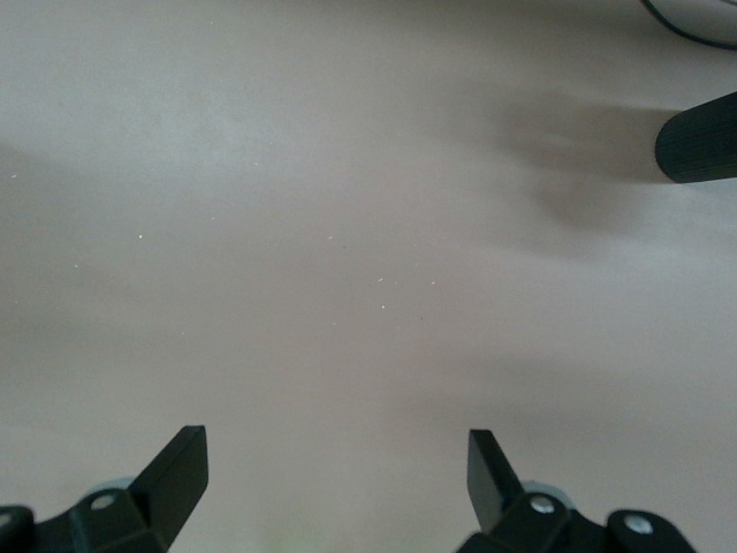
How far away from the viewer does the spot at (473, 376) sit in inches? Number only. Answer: 25.1
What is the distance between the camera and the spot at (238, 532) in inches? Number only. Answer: 26.6
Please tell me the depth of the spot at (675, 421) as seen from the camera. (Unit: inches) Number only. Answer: 25.3
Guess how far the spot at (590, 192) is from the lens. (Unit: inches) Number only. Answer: 23.7
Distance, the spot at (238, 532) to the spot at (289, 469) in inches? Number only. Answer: 5.2
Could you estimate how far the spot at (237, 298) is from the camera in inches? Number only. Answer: 24.7
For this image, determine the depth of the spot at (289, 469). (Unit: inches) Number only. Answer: 26.0
